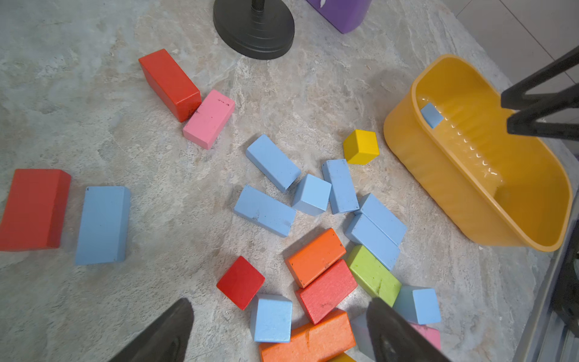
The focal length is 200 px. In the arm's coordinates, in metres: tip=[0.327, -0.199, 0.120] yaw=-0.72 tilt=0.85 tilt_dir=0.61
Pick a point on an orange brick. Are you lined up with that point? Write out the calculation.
Orange brick: pixel (308, 263)
Going straight down, the gripper lands at: (257, 288)
Error right in the picture ~ 0.051 m
Error up in the picture ~ 0.018 m
Picture right, in the arm's axes = (cos(yaw), sin(yaw)) = (cos(-0.72), sin(-0.72)) = (0.752, -0.659)
Picture up, in the arm's axes = (-sin(yaw), cos(yaw)) = (0.659, 0.752)
Move = error right * picture right + error up * picture up = 0.051 * (0.752, -0.659) + 0.018 * (0.659, 0.752) = (0.050, -0.020) m
New position = tip + move = (0.327, -0.199) + (0.050, -0.020) = (0.377, -0.219) m
Distance to move = sqrt(0.050**2 + (-0.020)**2) = 0.054 m
Lined up (within 0.02 m)? 0.054 >= 0.02, so no
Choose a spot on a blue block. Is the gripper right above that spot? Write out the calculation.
Blue block: pixel (101, 245)
Going straight down, the gripper lands at: (257, 288)
Error right in the picture ~ -0.122 m
Error up in the picture ~ 0.031 m
Picture right, in the arm's axes = (cos(yaw), sin(yaw)) = (cos(-0.72), sin(-0.72)) = (0.752, -0.659)
Picture up, in the arm's axes = (-sin(yaw), cos(yaw)) = (0.659, 0.752)
Move = error right * picture right + error up * picture up = -0.122 * (0.752, -0.659) + 0.031 * (0.659, 0.752) = (-0.071, 0.104) m
New position = tip + move = (0.327, -0.199) + (-0.071, 0.104) = (0.256, -0.095) m
Distance to move = sqrt((-0.071)**2 + 0.104**2) = 0.126 m
Lined up (within 0.02 m)? 0.126 >= 0.02, so no
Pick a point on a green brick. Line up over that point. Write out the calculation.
Green brick: pixel (372, 275)
Going straight down, the gripper lands at: (257, 288)
Error right in the picture ~ 0.122 m
Error up in the picture ~ 0.007 m
Picture right, in the arm's axes = (cos(yaw), sin(yaw)) = (cos(-0.72), sin(-0.72)) = (0.752, -0.659)
Picture up, in the arm's axes = (-sin(yaw), cos(yaw)) = (0.659, 0.752)
Move = error right * picture right + error up * picture up = 0.122 * (0.752, -0.659) + 0.007 * (0.659, 0.752) = (0.096, -0.075) m
New position = tip + move = (0.327, -0.199) + (0.096, -0.075) = (0.423, -0.274) m
Distance to move = sqrt(0.096**2 + (-0.075)**2) = 0.122 m
Lined up before moving (within 0.02 m)? 0.122 >= 0.02, so no
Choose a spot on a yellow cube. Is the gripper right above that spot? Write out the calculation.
Yellow cube: pixel (360, 144)
Going straight down, the gripper lands at: (257, 288)
Error right in the picture ~ 0.115 m
Error up in the picture ~ 0.140 m
Picture right, in the arm's axes = (cos(yaw), sin(yaw)) = (cos(-0.72), sin(-0.72)) = (0.752, -0.659)
Picture up, in the arm's axes = (-sin(yaw), cos(yaw)) = (0.659, 0.752)
Move = error right * picture right + error up * picture up = 0.115 * (0.752, -0.659) + 0.140 * (0.659, 0.752) = (0.179, 0.029) m
New position = tip + move = (0.327, -0.199) + (0.179, 0.029) = (0.506, -0.170) m
Distance to move = sqrt(0.179**2 + 0.029**2) = 0.181 m
Lined up (within 0.02 m)? 0.181 >= 0.02, so no
